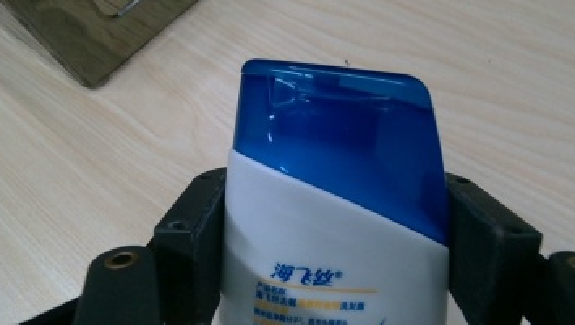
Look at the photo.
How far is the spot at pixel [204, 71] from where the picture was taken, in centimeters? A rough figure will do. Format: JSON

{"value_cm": 23}

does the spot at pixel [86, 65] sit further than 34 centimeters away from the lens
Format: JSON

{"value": false}

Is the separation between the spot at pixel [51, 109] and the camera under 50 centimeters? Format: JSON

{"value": true}

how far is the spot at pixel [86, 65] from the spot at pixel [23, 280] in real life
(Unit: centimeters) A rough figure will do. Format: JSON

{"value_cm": 13}

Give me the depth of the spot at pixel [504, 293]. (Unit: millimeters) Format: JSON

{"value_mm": 69}

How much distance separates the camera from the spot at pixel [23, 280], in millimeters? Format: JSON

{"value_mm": 179}

